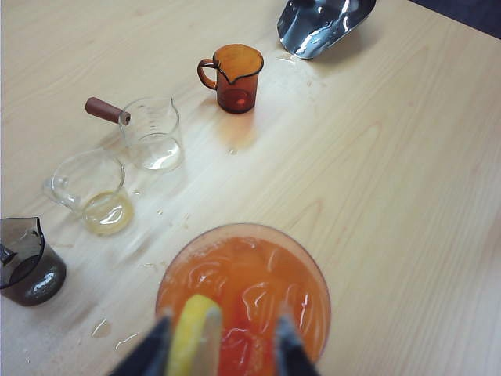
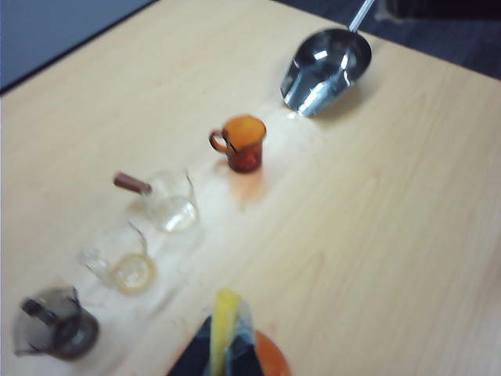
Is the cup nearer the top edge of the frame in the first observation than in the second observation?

yes

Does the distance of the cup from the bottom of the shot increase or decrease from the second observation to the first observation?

increase

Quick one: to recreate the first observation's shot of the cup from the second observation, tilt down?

yes

